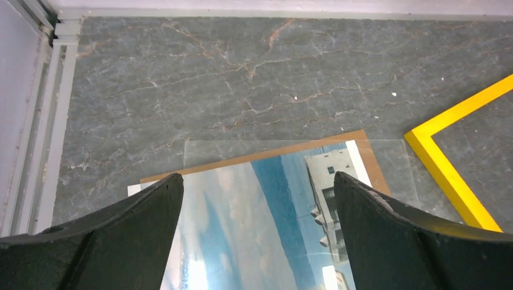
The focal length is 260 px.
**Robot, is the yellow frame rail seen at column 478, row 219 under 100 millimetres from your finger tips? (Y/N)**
N

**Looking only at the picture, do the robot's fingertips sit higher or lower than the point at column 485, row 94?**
lower

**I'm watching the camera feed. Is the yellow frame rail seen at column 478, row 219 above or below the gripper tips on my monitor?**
below

